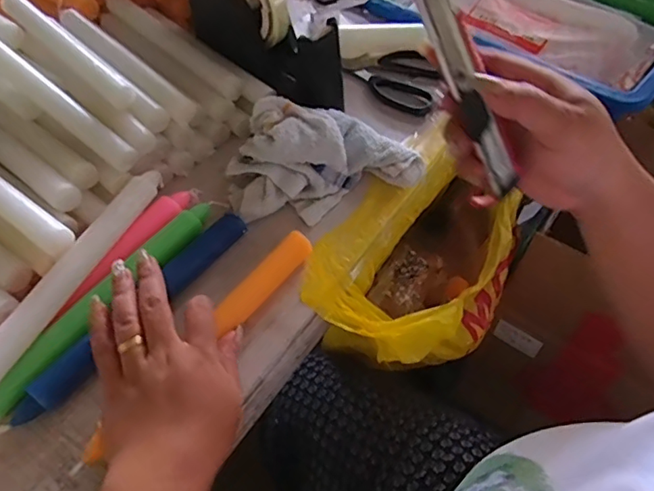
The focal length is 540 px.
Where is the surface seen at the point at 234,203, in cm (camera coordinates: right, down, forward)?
(-8.0, -3.7, 47.7)

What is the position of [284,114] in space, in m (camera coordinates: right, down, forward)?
(-0.035, -0.109, 0.451)

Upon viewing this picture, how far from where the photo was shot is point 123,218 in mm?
432

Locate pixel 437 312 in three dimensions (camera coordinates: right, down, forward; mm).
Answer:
(101, 60, 481)

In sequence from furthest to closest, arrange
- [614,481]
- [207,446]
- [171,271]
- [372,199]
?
1. [372,199]
2. [171,271]
3. [207,446]
4. [614,481]

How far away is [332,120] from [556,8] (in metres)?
0.41

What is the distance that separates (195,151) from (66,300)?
0.576ft

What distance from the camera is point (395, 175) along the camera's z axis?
48.1 centimetres

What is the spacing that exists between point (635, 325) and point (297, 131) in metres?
0.30

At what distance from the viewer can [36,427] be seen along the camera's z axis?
0.37 metres

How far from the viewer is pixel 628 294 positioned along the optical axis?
0.37 meters

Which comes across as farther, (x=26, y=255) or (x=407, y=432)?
(x=407, y=432)

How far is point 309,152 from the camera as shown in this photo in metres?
0.46

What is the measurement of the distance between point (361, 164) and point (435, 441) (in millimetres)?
268

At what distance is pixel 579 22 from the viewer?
0.67m

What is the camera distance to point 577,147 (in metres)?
0.30

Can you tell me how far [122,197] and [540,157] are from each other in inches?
12.18

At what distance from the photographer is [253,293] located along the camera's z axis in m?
0.41

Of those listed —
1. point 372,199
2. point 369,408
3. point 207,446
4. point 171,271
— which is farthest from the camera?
point 369,408

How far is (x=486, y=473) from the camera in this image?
283mm

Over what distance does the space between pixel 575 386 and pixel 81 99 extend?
616 millimetres

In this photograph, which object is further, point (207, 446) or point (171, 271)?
point (171, 271)

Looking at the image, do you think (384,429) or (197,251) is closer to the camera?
(197,251)
